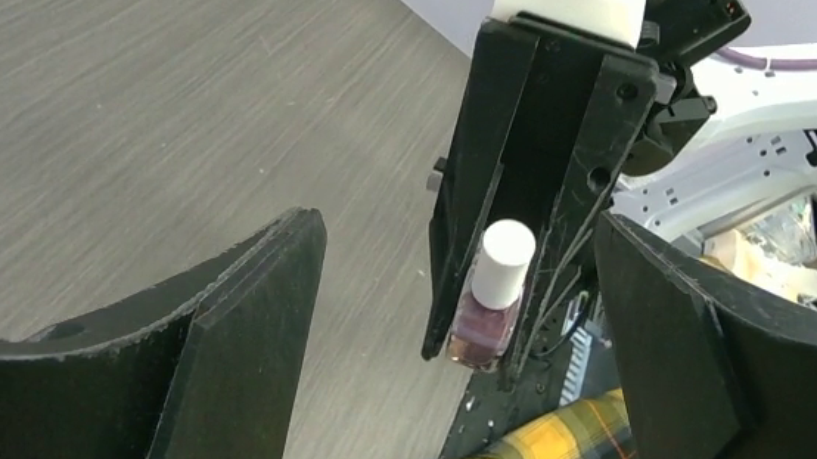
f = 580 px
Compare the depth of the white cap and the plaid sleeve. Which is farther? Reply in plain English.
In terms of distance to the camera, between the white cap and the plaid sleeve the larger belongs to the plaid sleeve.
Ignore everything else; how wide is the white cap? Use inches. Reply in plain English.
A gripper closing on the white cap needs an opening of about 0.6 inches.
